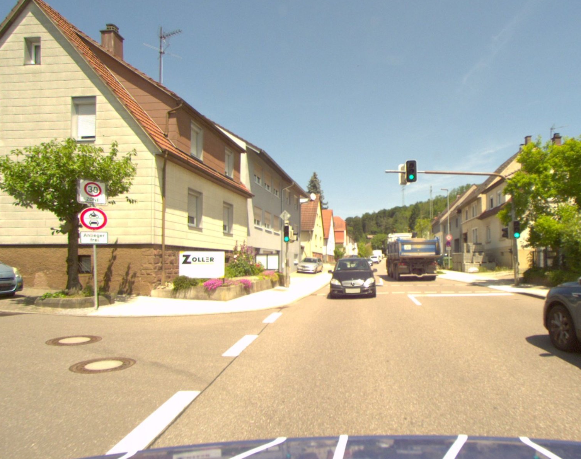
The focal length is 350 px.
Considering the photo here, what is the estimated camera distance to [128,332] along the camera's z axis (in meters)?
7.99

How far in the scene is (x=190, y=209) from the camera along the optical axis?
51.2 feet

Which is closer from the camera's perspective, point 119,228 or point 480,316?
point 480,316

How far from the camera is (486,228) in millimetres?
31406

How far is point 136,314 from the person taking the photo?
32.6ft

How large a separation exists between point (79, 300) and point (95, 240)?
186 cm

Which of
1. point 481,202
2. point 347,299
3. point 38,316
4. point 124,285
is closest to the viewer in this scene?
point 38,316

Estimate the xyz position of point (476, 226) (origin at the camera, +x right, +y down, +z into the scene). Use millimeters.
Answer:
(19778, -353, 34650)

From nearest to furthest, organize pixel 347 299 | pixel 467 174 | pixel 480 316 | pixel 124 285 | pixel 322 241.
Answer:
pixel 480 316
pixel 124 285
pixel 347 299
pixel 467 174
pixel 322 241

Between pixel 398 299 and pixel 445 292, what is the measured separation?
3211 mm

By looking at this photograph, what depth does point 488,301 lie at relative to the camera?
36.9ft

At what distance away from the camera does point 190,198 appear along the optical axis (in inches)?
616

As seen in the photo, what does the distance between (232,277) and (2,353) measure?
9.59 m

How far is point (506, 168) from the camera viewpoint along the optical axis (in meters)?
32.4

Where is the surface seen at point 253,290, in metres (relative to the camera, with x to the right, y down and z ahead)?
(-1.37, 2.48, 14.40)

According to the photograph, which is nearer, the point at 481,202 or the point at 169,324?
the point at 169,324

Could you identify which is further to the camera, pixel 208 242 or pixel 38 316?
pixel 208 242

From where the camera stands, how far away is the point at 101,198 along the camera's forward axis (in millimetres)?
10109

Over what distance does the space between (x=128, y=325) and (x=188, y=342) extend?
7.76 feet

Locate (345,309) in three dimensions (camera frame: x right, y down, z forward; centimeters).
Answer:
(183, 256, 1096)

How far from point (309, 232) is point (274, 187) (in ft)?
53.4

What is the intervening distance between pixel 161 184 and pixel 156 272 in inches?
120

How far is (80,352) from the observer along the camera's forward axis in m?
6.50
